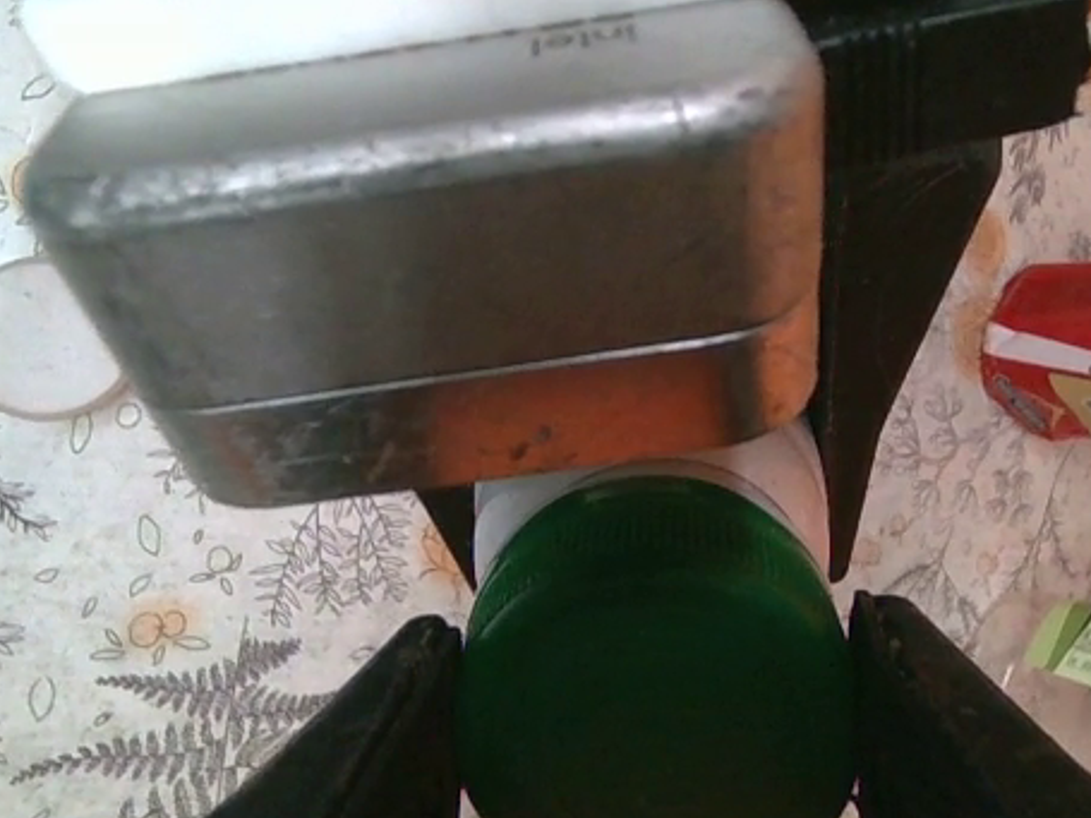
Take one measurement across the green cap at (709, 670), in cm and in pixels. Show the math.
Physical span ≈ 3.6 cm
Edges: (458, 710), (847, 649)
Apparent span = sqrt((847 - 458)^2 + (710 - 649)^2) = 394 px
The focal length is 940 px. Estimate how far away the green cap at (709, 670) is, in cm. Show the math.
Distance from the camera = focal length * physical span / apparent span = 940 * 3.6 / 394 = 8.6 cm
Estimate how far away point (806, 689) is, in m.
0.084
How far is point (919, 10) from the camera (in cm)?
5.0
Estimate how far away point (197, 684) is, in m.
0.247
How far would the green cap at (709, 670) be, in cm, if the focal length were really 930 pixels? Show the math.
Distance from the camera = focal length * physical span / apparent span = 930 * 3.6 / 394 = 8.5 cm
